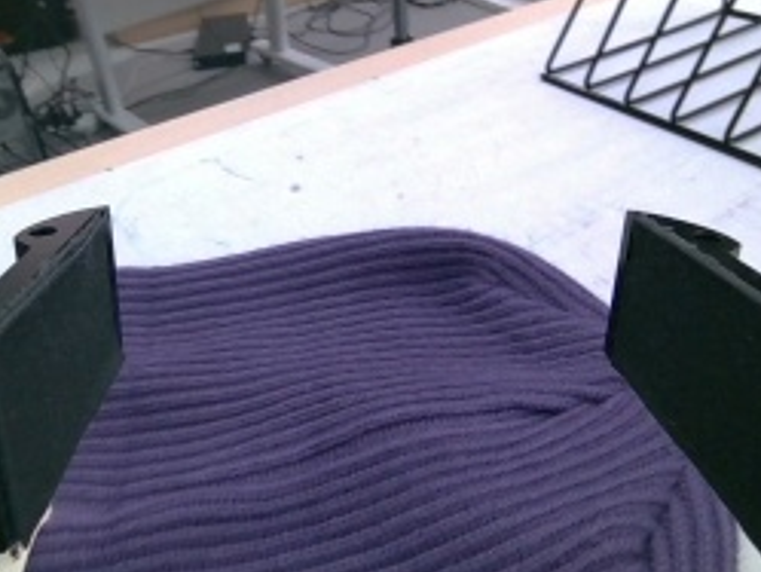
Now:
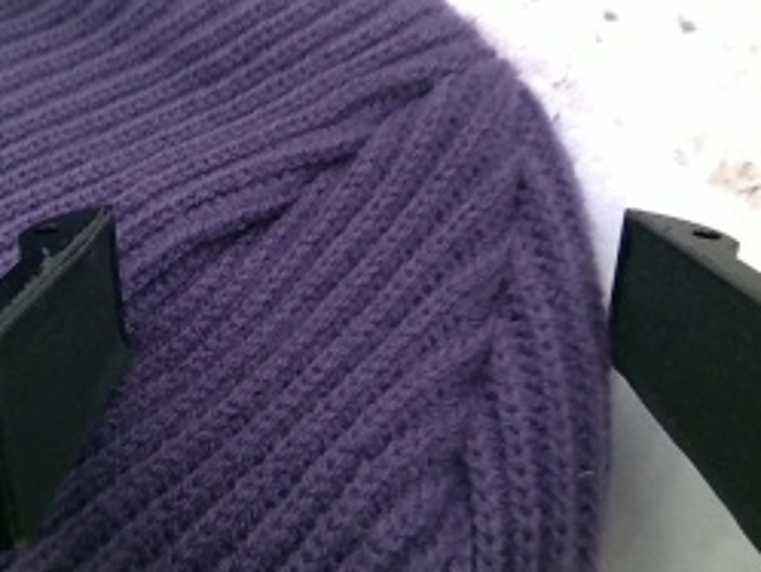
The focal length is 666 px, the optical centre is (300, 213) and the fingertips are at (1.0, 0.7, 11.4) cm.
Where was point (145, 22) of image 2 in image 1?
[496, 317]
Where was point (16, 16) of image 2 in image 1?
[424, 296]
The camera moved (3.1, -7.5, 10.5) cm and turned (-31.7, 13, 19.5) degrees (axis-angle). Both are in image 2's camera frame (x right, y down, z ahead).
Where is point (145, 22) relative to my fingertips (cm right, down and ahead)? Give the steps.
Match in image 1: (496, 317)
Lens distortion: small
Corrected for the turn = (496, 317) rotated by (31.7, -13, -19.5) degrees = (307, -109)
Shift in x = 307 - 145 = 162 px
Pixels from centre = 307 - 300 = 7 px
Depth = (focal length · move right - pixels from centre · move ahead) / shift = (666 · 3.1 - 7 · 10.5) / 162 = (2064.6 - 73.5) / 162 = 1991.1 / 162 = 12.3 cm
Right of the camera = (x - centre x) · depth / focal length = (145 - 300) · 12.3 / 666 = -2.9 cm
Down from the camera = (y - centre y) · depth / focal length = (22 - 213) · 12.3 / 666 = -3.5 cm
Offset = (right, down, depth) - fingertips = (-2.9, -3.5, 12.3) - (1.0, 0.7, 11.4) = (-3.9, -4.2, 0.9) cm
Would closing now pinch that exact spot? no
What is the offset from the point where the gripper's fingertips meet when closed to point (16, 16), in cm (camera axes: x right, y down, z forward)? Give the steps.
Match in image 1: (424, 296)
Lens distortion: small
Corrected for the turn = (424, 296) rotated by (31.7, -13, -19.5) degrees = (230, -109)
Shift in x = 230 - 16 = 214 px
Pixels from centre = 230 - 300 = -70 px
Depth = (focal length · move right - pixels from centre · move ahead) / shift = (666 · 3.1 - (-70) · 10.5) / 214 = (2064.6 - (-735)) / 214 = 2799.6 / 214 = 13.1 cm
Right of the camera = (x - centre x) · depth / focal length = (16 - 300) · 13.1 / 666 = -5.6 cm
Down from the camera = (y - centre y) · depth / focal length = (16 - 213) · 13.1 / 666 = -3.9 cm
Offset = (right, down, depth) - fingertips = (-5.6, -3.9, 13.1) - (1.0, 0.7, 11.4) = (-6.6, -4.6, 1.7) cm
Would closing now pinch that exact spot? no
